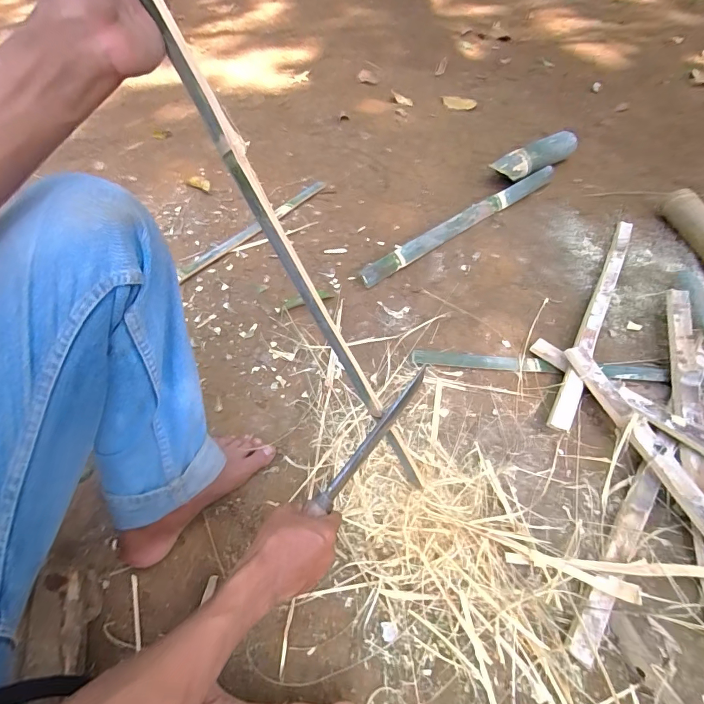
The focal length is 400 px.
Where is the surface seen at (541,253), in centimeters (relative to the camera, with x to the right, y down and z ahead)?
(44.1, -23.0, 93.3)

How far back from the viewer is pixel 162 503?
493 mm

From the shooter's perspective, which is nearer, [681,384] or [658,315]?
[681,384]

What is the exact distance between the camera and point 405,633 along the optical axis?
1.633 feet

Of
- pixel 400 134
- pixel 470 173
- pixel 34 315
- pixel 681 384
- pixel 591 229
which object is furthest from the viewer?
pixel 400 134

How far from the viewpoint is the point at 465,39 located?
1788 millimetres

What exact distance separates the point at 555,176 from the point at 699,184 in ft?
1.219

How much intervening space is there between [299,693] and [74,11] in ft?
2.198

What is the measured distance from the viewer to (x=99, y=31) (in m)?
0.287

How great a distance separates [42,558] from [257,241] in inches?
29.89

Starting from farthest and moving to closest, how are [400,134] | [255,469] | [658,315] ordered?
[400,134] > [658,315] > [255,469]

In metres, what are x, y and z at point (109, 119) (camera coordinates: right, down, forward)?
(-0.889, -0.853, 1.469)

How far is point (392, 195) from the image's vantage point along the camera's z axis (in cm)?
111.6

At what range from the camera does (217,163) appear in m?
1.242

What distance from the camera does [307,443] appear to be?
0.664 meters

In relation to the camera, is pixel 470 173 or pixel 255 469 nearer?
pixel 255 469

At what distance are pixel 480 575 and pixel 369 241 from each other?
0.743 m

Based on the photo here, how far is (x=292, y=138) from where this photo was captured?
134.0 centimetres

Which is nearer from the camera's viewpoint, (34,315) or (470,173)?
(34,315)

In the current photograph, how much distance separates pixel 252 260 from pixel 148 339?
1.874 ft

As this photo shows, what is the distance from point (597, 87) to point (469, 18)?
0.911 m

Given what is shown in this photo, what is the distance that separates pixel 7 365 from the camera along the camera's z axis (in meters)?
0.329

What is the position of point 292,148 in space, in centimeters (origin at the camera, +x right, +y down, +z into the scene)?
(-19.3, -65.7, 129.2)
